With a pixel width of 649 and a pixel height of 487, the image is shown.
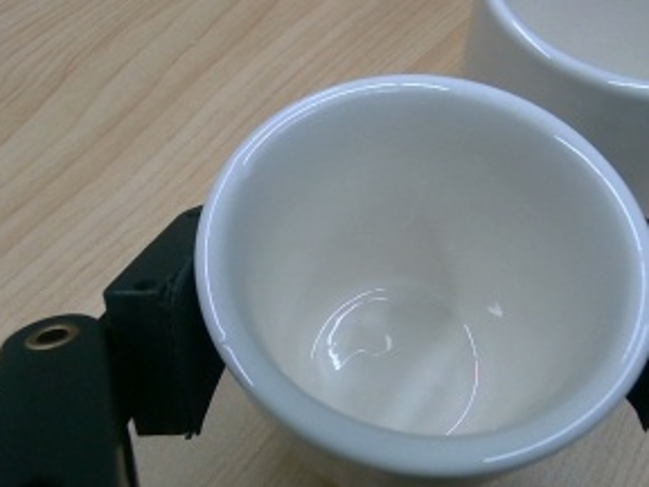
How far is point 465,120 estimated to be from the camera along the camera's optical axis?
7.5 centimetres

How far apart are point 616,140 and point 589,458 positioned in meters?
0.077

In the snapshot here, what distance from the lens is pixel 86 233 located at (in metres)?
0.155

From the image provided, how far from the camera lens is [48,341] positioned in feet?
0.250

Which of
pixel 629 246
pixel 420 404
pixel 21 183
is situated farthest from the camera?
pixel 21 183

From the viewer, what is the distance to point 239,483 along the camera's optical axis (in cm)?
11.5

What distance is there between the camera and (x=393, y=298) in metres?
0.117

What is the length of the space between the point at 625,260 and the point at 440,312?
0.055 m

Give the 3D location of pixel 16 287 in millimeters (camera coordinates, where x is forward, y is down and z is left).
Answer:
(146, 12, 86)

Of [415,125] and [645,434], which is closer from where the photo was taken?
[415,125]

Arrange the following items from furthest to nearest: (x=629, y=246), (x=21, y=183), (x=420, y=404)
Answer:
(x=21, y=183) > (x=420, y=404) > (x=629, y=246)

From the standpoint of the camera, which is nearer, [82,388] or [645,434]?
[82,388]

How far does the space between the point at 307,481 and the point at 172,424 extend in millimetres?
46

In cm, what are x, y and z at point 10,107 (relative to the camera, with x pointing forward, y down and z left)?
(18.5, -4.8, 11.0)

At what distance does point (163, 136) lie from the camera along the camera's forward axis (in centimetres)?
17.4

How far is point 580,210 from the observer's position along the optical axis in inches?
2.75

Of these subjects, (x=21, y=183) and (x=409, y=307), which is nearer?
(x=409, y=307)

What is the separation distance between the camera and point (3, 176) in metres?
0.168

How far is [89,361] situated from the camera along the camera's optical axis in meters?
0.069

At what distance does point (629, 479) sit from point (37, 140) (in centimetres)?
20.4

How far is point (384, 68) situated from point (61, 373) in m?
0.159

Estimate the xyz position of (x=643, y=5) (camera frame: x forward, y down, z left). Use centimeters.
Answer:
(11.4, -5.9, -7.9)
